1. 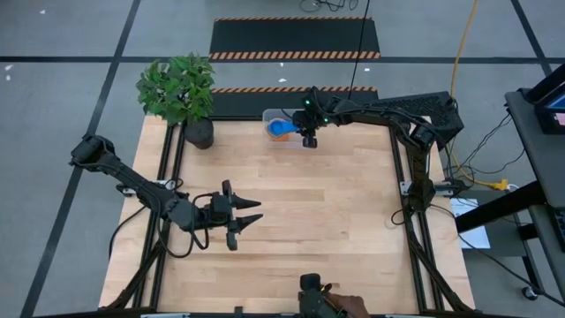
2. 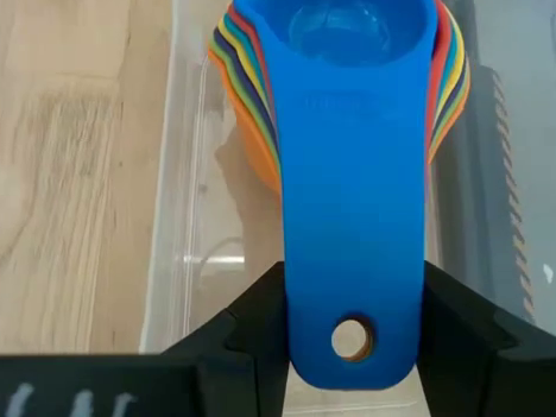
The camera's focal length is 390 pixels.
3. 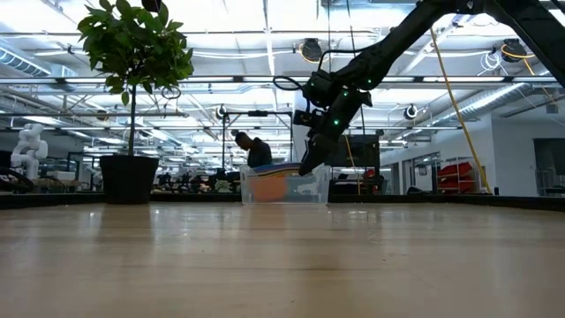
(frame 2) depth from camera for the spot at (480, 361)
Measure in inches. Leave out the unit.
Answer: 2.3
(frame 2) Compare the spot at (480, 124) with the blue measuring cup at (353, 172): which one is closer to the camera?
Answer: blue measuring cup at (353, 172)
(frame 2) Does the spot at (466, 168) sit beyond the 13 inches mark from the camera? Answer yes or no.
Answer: no
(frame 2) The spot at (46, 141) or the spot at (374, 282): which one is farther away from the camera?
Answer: spot at (46, 141)
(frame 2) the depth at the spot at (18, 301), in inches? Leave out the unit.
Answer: 5.9
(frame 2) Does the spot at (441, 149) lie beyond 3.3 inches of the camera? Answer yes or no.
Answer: yes
